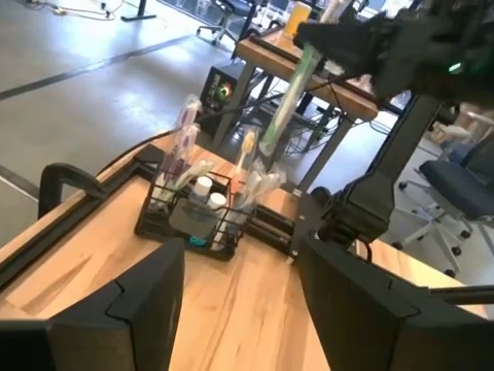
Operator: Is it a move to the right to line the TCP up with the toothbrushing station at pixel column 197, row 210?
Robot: no
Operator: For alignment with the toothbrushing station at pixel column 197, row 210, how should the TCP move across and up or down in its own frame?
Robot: 3.6 cm to the left; 12.6 cm down
